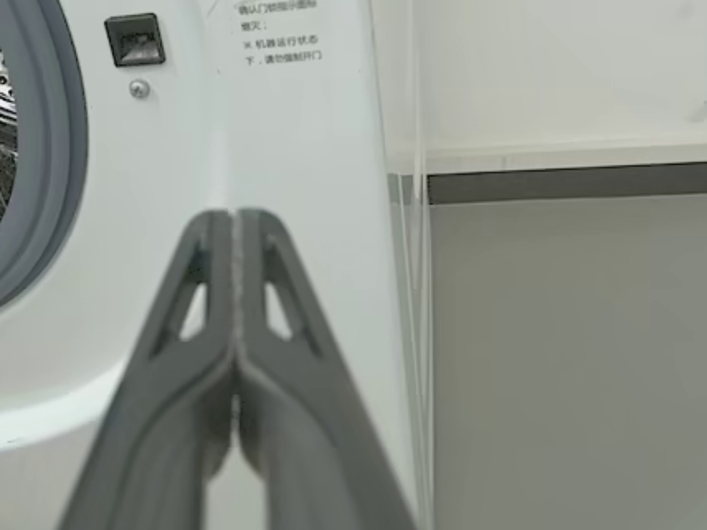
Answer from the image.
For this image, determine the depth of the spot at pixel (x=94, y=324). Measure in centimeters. ~43.2 cm
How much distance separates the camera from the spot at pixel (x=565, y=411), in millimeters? ~783 mm
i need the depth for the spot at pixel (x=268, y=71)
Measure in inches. ~12.2 in
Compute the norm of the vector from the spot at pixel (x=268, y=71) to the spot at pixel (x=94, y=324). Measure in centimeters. ~19.5 cm
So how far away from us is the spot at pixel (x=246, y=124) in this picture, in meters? ~0.325 m
